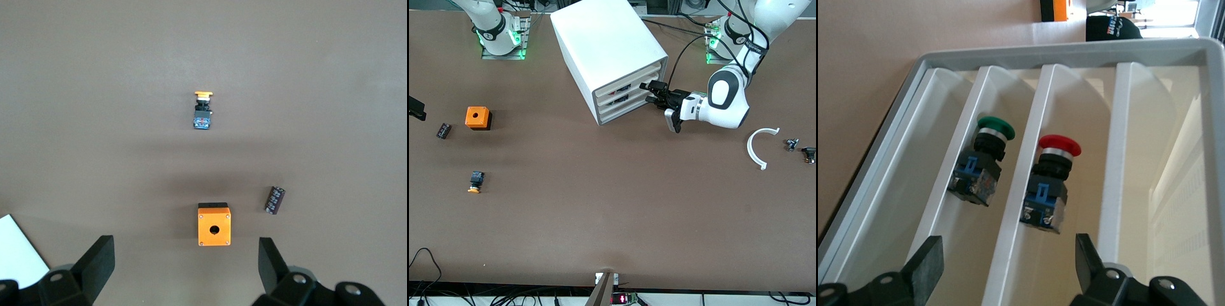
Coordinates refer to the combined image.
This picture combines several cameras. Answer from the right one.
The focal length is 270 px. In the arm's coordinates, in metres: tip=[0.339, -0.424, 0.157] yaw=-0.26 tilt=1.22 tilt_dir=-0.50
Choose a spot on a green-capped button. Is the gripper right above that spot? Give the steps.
Green-capped button: pixel (982, 161)
Going straight down, the gripper lands at: (829, 199)
Error right in the picture ≈ 0.063 m
Error up in the picture ≈ 0.025 m
Picture right, in the arm's axes = (cos(yaw), sin(yaw)) = (cos(-0.26), sin(-0.26)) = (0.966, -0.257)
Picture up, in the arm's axes = (-sin(yaw), cos(yaw)) = (0.257, 0.966)
Move = error right · picture right + error up · picture up = 0.063 · (0.966, -0.257) + 0.025 · (0.257, 0.966) = (0.067, 0.008) m
Target = tip + move = (0.339, -0.424) + (0.067, 0.008) = (0.406, -0.416) m
Length of the move = √(0.067² + 0.008²) = 0.067 m
Lined up (within 0.02 m)? 0.067 ≥ 0.02, so no
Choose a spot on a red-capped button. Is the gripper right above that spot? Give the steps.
Red-capped button: pixel (1049, 182)
Going straight down, the gripper lands at: (829, 199)
Error right in the picture ≈ 0.059 m
Error up in the picture ≈ 0.016 m
Picture right, in the arm's axes = (cos(yaw), sin(yaw)) = (cos(-0.26), sin(-0.26)) = (0.966, -0.257)
Picture up, in the arm's axes = (-sin(yaw), cos(yaw)) = (0.257, 0.966)
Move = error right · picture right + error up · picture up = 0.059 · (0.966, -0.257) + 0.016 · (0.257, 0.966) = (0.061, 0.000) m
Target = tip + move = (0.339, -0.424) + (0.061, 0.000) = (0.400, -0.424) m
Length of the move = √(0.061² + 0.000²) = 0.061 m
Lined up (within 0.02 m)? 0.061 ≥ 0.02, so no
